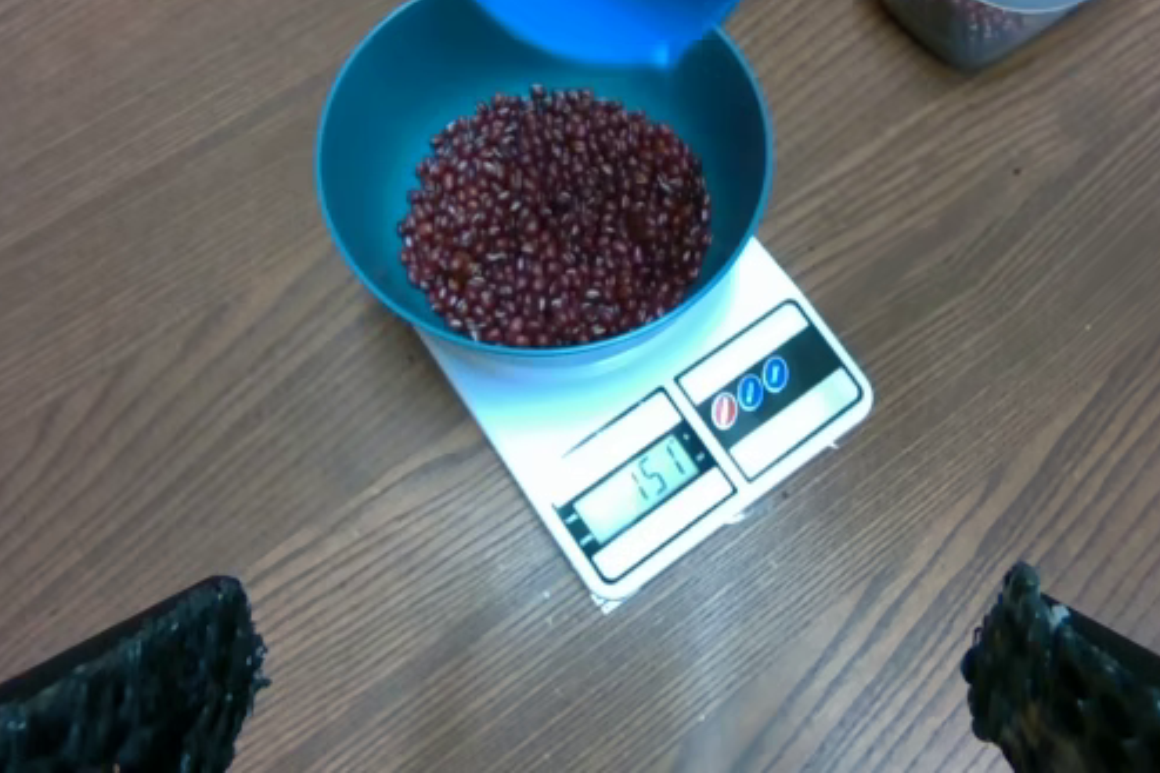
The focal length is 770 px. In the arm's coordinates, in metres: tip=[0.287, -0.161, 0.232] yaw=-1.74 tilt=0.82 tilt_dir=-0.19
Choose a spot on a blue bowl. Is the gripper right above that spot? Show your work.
Blue bowl: pixel (435, 59)
Spot straight below the gripper: (614, 638)
Error right in the image ≈ -0.078 m
Error up in the image ≈ 0.226 m
Image right, in the arm's axes = (cos(yaw), sin(yaw)) = (cos(-1.74), sin(-1.74)) = (-0.168, -0.986)
Image up, in the arm's axes = (-sin(yaw), cos(yaw)) = (0.986, -0.168)
Move = error right * image right + error up * image up = -0.078 * (-0.168, -0.986) + 0.226 * (0.986, -0.168) = (0.236, 0.039) m
Goal = tip + move = (0.287, -0.161) + (0.236, 0.039) = (0.523, -0.122) m
Distance to move = sqrt(0.236^2 + 0.039^2) = 0.239 m
Lined up (within 0.02 m)? 0.239 >= 0.02, so no
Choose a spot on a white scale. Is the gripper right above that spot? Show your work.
White scale: pixel (651, 435)
Spot straight below the gripper: (614, 638)
Error right in the image ≈ 0.014 m
Error up in the image ≈ 0.082 m
Image right, in the arm's axes = (cos(yaw), sin(yaw)) = (cos(-1.74), sin(-1.74)) = (-0.168, -0.986)
Image up, in the arm's axes = (-sin(yaw), cos(yaw)) = (0.986, -0.168)
Move = error right * image right + error up * image up = 0.014 * (-0.168, -0.986) + 0.082 * (0.986, -0.168) = (0.079, -0.028) m
Goal = tip + move = (0.287, -0.161) + (0.079, -0.028) = (0.366, -0.189) m
Distance to move = sqrt(0.079^2 + (-0.028)^2) = 0.084 m
Lined up (within 0.02 m)? 0.084 >= 0.02, so no
